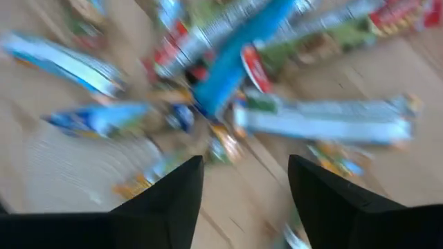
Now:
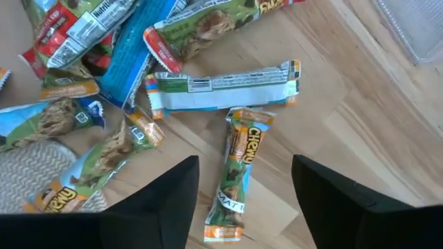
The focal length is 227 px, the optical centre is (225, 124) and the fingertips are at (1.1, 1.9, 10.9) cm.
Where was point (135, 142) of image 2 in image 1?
[212, 153]
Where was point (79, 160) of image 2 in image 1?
[163, 159]
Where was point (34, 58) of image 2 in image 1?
[150, 65]
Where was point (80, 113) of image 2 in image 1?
[173, 117]
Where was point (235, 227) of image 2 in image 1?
out of view
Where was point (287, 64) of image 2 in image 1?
[401, 101]
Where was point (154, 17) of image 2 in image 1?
[256, 36]
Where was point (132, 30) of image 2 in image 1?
[233, 48]
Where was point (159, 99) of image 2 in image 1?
[245, 117]
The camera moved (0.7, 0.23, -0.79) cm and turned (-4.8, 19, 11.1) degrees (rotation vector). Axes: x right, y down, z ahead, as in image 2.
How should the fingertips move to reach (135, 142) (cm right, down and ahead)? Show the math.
In image 1: (212, 153)
Lens distortion: small
With the camera's turn undone = (212, 153) rotated by (4.8, -19, -11.1) degrees = (137, 145)
Shift in y = 145 - 142 = 3 px, too small to triangulate
Estimated depth ≈ 19.0 cm
Right of the camera = (x - centre x) × depth / focal length = (135 - 225) × 19.0 / 227 = -7.5 cm
Down from the camera = (y - centre y) × depth / focal length = (142 - 124) × 19.0 / 227 = 1.5 cm
From the fingertips = (right, down, depth) - fingertips = (-7.5, 1.5, 19.0) - (1.1, 1.9, 10.9) = (-8.6, -0.4, 8.1) cm
Is that point where the fingertips would close? no
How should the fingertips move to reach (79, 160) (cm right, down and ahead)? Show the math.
In image 1: (163, 159)
Lens distortion: small
With the camera's turn undone = (163, 159) rotated by (4.8, -19, -11.1) degrees = (80, 165)
Shift in y = 165 - 160 = 5 px, too small to triangulate
Estimated depth ≈ 18.5 cm
Right of the camera ≈ -12.1 cm
Down from the camera ≈ 2.9 cm
From the fingertips = (right, down, depth) - fingertips = (-12.1, 2.9, 18.5) - (1.1, 1.9, 10.9) = (-13.2, 1.0, 7.6) cm
Is that point where the fingertips would close? no
